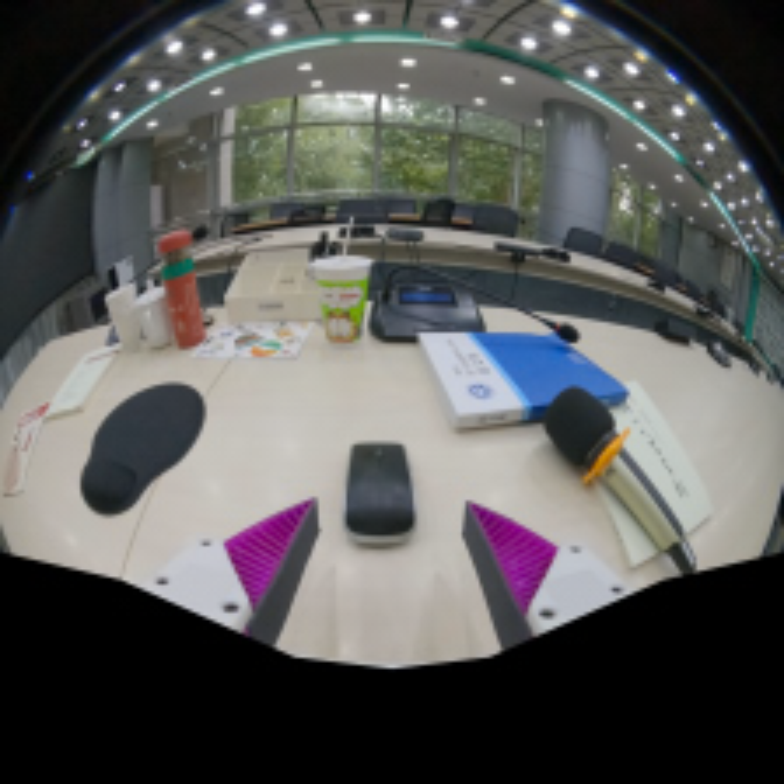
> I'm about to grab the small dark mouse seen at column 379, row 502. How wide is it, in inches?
2.0 inches.
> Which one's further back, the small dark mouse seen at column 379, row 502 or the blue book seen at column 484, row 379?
The blue book.
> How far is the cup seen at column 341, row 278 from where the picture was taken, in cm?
41.1 centimetres.
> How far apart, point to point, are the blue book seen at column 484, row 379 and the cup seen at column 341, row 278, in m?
0.242 metres.
